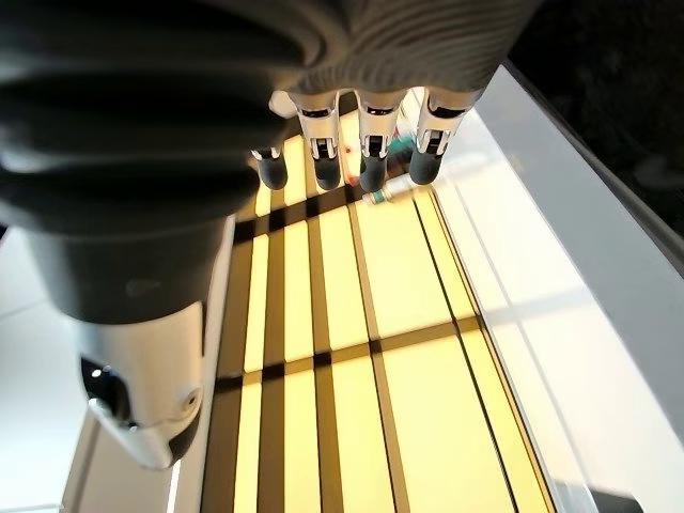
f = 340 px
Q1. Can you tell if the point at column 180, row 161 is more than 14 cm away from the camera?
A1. no

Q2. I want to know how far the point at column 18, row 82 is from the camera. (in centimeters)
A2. 4.7

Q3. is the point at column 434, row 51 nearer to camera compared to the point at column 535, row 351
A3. yes

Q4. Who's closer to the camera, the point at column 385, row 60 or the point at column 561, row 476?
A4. point at column 385, row 60

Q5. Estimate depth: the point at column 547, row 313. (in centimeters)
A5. 10.1

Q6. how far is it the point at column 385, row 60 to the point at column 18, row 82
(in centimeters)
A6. 7.2

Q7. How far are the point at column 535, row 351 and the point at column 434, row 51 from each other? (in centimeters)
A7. 10.2

